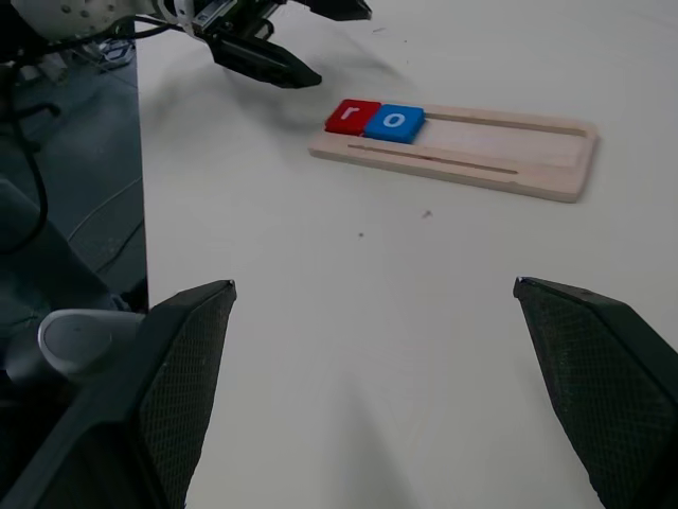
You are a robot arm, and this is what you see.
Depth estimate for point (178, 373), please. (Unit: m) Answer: Approx. 0.068 meters
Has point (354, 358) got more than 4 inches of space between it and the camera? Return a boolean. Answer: True
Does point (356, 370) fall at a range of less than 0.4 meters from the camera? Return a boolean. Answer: True
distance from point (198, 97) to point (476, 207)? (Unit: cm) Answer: Approx. 29.3 centimeters
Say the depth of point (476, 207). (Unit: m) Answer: Approx. 0.240 meters
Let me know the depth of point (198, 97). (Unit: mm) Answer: Approx. 400 millimeters
